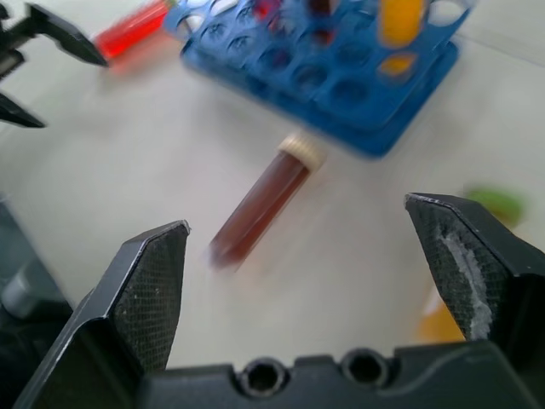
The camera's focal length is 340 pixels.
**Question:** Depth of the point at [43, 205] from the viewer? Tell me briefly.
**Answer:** I'd estimate 0.308 m.

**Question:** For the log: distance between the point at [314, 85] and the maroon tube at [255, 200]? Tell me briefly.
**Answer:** Approximately 0.095 m.

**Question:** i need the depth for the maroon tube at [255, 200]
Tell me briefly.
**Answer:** Approximately 0.239 m.

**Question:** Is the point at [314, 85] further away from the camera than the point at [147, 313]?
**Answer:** Yes.

